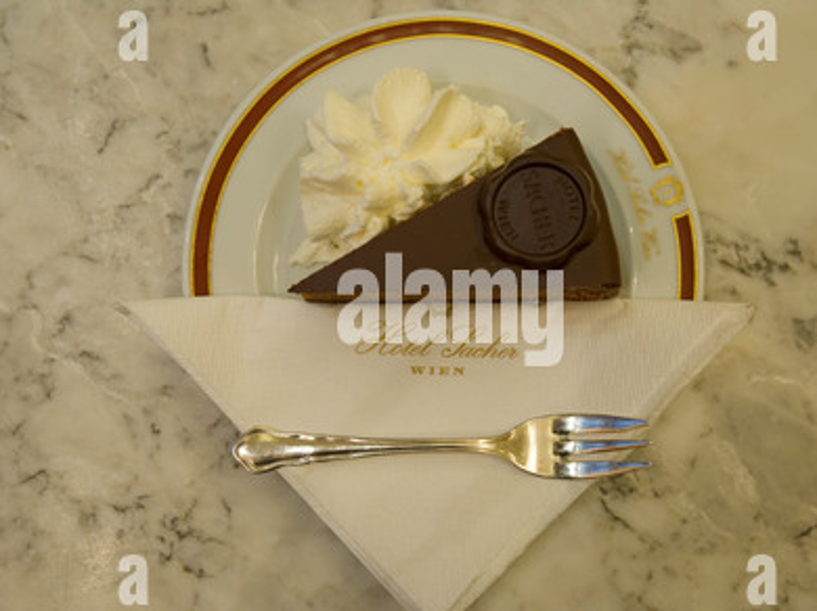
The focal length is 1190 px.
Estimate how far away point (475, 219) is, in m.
0.43
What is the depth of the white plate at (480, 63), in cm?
45.5
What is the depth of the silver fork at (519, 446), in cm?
43.7
